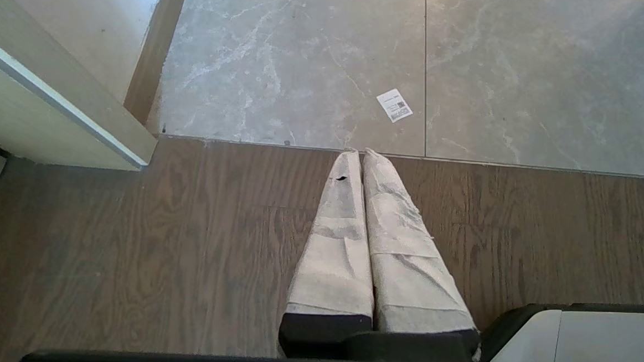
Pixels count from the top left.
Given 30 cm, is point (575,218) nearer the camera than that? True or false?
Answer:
false
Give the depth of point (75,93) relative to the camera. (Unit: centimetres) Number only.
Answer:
53.2
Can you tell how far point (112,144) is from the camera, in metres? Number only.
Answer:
0.643
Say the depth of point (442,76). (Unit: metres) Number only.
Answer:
0.823
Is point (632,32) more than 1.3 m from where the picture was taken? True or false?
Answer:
false
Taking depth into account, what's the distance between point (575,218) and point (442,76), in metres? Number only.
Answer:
0.405
